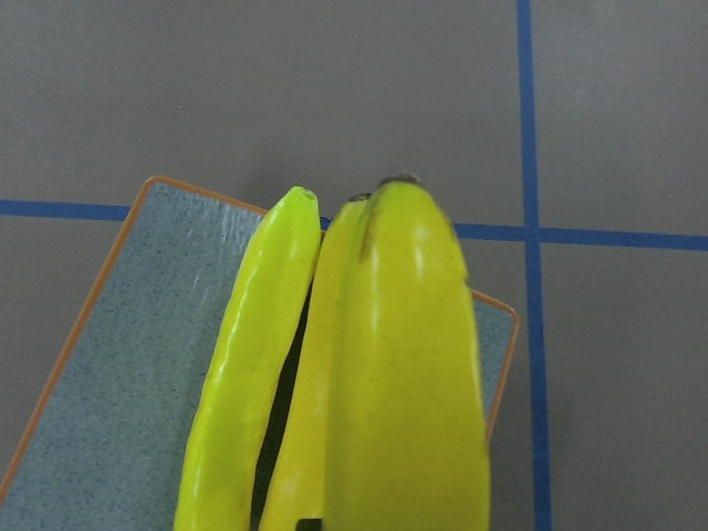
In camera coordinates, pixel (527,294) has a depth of 33.2 cm.
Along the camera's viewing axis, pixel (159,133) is 34.0 cm out.
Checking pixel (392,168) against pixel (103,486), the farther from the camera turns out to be pixel (392,168).
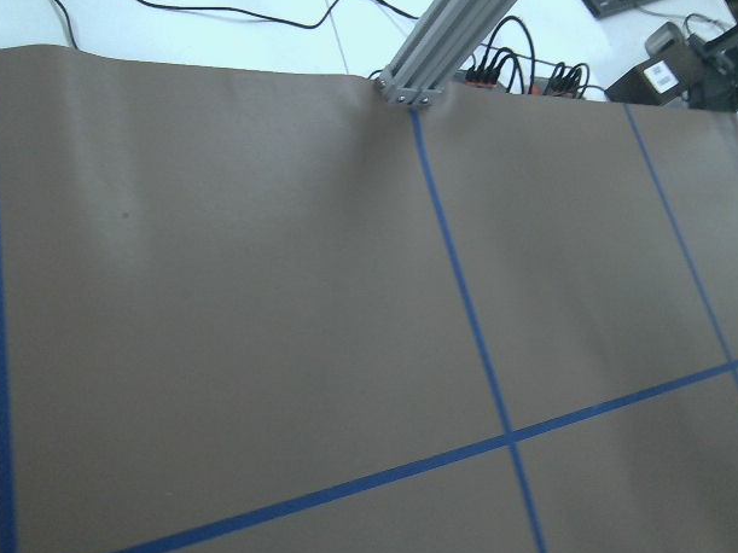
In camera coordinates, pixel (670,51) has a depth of 105.6 cm.
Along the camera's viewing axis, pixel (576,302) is 63.9 cm out.
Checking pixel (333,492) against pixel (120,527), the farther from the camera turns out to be pixel (333,492).
